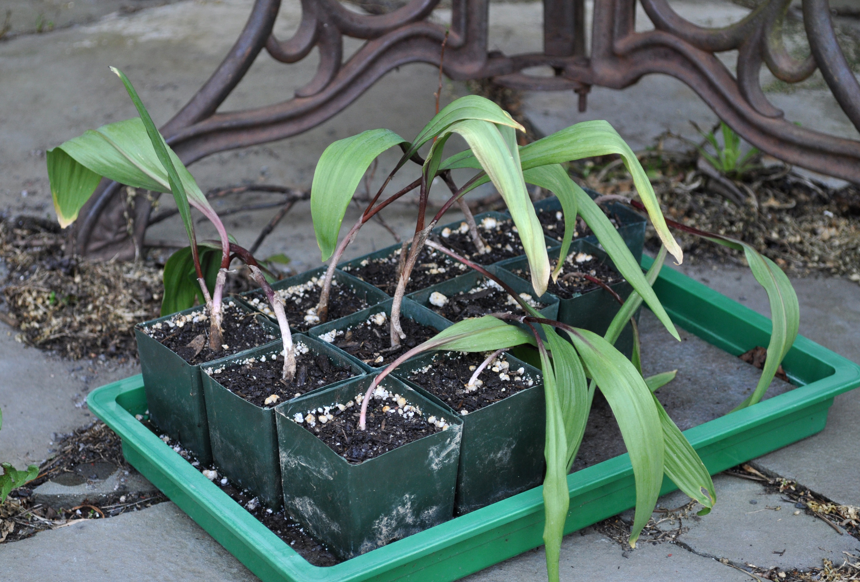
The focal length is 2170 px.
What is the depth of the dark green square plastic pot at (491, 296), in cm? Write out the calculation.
Edge pixels: (416, 301), (553, 295)
Real size ≈ 10.7 cm
Size in the image = √((553 − 416)² + (301 − 295)²) = 137 px
Distance from the camera = focal length × real size / size in the image = 2170 × 10.7 / 137 = 169.5 cm
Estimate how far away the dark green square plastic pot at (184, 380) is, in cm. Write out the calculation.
Edge pixels: (231, 297), (160, 428)
Real size ≈ 11.1 cm
Size in the image = √((231 − 160)² + (428 − 297)²) = 149 px
Distance from the camera = focal length × real size / size in the image = 2170 × 11.1 / 149 = 161.7 cm
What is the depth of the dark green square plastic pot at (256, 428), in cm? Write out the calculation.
Edge pixels: (320, 341), (232, 482)
Real size ≈ 11.9 cm
Size in the image = √((320 − 232)² + (482 − 341)²) = 166 px
Distance from the camera = focal length × real size / size in the image = 2170 × 11.9 / 166 = 155.6 cm
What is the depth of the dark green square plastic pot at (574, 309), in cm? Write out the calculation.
Edge pixels: (496, 264), (633, 341)
Real size ≈ 12.4 cm
Size in the image = √((633 − 496)² + (341 − 264)²) = 157 px
Distance from the camera = focal length × real size / size in the image = 2170 × 12.4 / 157 = 171.4 cm
